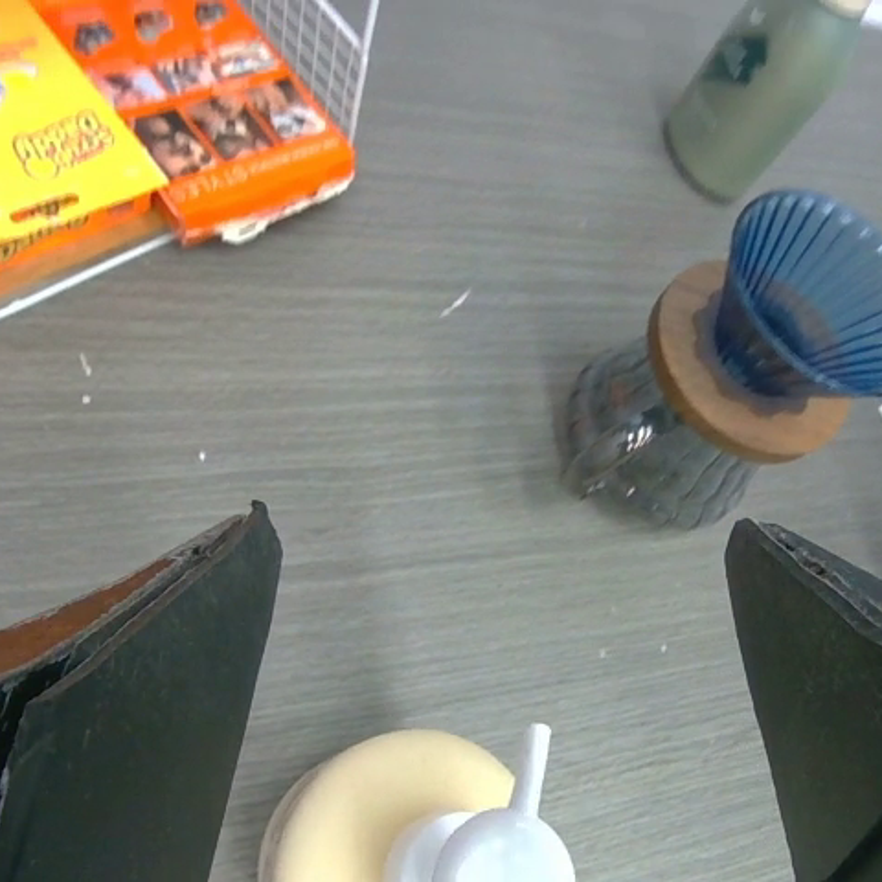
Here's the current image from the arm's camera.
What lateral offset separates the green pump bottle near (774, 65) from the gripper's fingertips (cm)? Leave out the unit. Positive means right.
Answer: +15.3
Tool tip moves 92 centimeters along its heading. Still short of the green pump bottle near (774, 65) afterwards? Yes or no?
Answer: No
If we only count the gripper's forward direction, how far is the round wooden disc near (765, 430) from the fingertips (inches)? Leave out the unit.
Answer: 5.5
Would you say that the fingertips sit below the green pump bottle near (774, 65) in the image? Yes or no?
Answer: Yes
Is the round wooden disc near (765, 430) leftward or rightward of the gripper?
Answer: right
